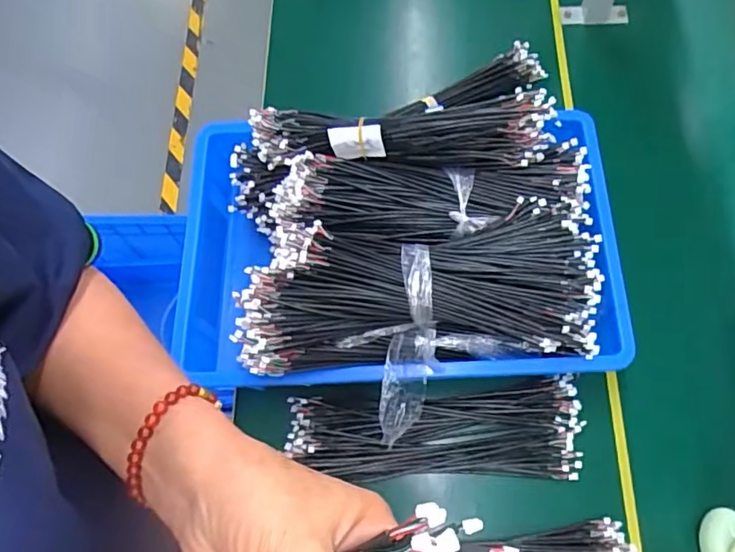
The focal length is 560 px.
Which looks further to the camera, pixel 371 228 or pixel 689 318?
pixel 689 318

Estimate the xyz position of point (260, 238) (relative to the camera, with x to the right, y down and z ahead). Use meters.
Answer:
(-0.118, -0.042, 0.641)

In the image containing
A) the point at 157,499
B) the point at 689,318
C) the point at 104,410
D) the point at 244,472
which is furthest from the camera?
the point at 689,318

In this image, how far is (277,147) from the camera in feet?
1.947

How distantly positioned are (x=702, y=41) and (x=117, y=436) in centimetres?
85.0

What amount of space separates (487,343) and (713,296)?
0.322 meters

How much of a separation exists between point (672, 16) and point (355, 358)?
0.651m

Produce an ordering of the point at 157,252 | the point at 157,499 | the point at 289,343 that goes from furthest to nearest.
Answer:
the point at 157,252 > the point at 289,343 > the point at 157,499

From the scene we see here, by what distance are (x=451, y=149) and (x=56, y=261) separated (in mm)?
369

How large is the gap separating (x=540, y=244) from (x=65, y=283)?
380 mm

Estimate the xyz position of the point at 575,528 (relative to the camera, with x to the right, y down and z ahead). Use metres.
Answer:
(0.198, 0.240, 0.508)

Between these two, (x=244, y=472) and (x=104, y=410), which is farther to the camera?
(x=104, y=410)

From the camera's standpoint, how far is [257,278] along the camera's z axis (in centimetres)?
51.9

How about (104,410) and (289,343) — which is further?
(289,343)

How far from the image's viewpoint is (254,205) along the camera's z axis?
625 mm

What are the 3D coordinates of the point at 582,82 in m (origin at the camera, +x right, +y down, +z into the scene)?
(0.323, -0.290, 0.812)

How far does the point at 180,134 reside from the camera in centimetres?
166.5

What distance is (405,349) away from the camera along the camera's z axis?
1.724ft

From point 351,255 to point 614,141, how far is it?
0.509 metres

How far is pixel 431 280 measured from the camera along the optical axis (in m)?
0.511

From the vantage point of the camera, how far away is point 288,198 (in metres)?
0.570

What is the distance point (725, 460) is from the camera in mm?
615

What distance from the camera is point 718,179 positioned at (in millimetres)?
672
